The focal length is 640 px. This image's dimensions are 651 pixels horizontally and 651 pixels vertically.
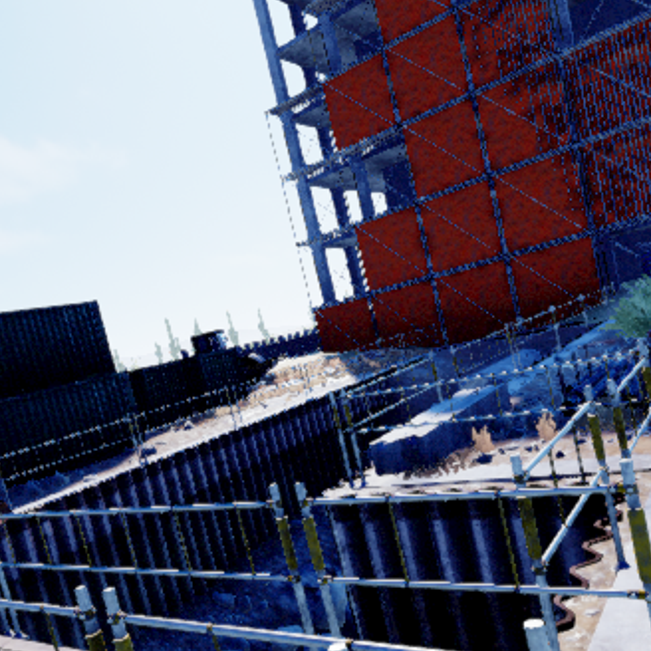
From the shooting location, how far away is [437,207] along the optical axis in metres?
34.7

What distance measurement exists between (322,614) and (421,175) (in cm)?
2483

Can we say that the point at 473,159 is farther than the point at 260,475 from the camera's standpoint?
Yes

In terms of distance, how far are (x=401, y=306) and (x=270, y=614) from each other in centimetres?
2256

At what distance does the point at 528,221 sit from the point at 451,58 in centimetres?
890

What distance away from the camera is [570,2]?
35.7 metres

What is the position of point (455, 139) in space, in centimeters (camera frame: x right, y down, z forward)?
(635, -903, 3390)

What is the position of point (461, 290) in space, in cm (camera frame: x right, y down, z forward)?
(700, -158, 3449)

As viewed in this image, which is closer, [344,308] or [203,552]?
[203,552]

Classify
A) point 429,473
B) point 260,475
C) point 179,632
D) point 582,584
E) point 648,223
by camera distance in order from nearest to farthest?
point 582,584 < point 429,473 < point 179,632 < point 260,475 < point 648,223

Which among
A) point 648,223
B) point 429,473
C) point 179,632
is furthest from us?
point 648,223

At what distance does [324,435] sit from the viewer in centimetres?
2298

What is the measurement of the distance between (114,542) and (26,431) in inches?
191

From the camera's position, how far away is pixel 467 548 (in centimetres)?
785

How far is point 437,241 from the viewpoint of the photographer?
115 feet

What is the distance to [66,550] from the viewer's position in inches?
538

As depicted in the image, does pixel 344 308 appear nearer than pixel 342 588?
No

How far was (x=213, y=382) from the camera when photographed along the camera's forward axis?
26.4 m

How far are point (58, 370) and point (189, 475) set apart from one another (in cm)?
637

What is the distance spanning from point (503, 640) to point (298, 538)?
1264 cm

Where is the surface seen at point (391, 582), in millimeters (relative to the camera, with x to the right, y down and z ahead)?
(372, 1477, 3497)

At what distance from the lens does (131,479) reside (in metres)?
15.6

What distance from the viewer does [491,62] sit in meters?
32.7
